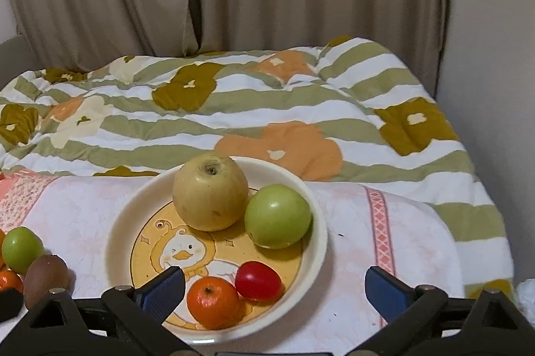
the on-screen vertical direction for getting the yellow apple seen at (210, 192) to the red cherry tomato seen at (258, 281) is down
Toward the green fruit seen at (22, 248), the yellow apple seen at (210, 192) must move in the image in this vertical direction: down.
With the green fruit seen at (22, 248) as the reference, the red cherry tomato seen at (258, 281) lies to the right in the picture.
